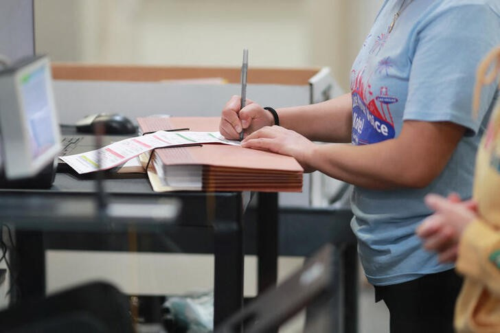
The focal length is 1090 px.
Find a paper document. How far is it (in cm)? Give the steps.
Position in the image: (139, 148)
Edges: (66, 162), (237, 141)
Size in pixels = sqrt((237 - 66)**2 + (162 - 141)**2) = 172 px
Physical size ~ 27.5 cm
Depth = focal length * physical size / size in pixels = 1090 * 27.5 / 172 = 174.3 cm
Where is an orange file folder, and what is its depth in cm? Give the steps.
Position in the image: (218, 162)
Edges: (141, 130), (301, 182)
Size in pixels = sqrt((301 - 141)**2 + (182 - 130)**2) = 168 px
Physical size ~ 24.0 cm
Depth = focal length * physical size / size in pixels = 1090 * 24.0 / 168 = 155.7 cm
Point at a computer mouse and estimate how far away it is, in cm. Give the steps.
Position in the image: (108, 123)
Edges: (76, 123), (134, 125)
Size in pixels = sqrt((134 - 76)**2 + (125 - 123)**2) = 58 px
Physical size ~ 11.5 cm
Depth = focal length * physical size / size in pixels = 1090 * 11.5 / 58 = 216.1 cm
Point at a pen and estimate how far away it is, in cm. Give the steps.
Position in the image: (244, 84)
Edges: (240, 140), (245, 49)
Size in pixels = sqrt((245 - 240)**2 + (140 - 49)**2) = 91 px
Physical size ~ 15.6 cm
Depth = focal length * physical size / size in pixels = 1090 * 15.6 / 91 = 186.9 cm
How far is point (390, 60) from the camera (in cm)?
161.4
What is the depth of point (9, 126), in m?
1.289
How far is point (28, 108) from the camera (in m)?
1.294
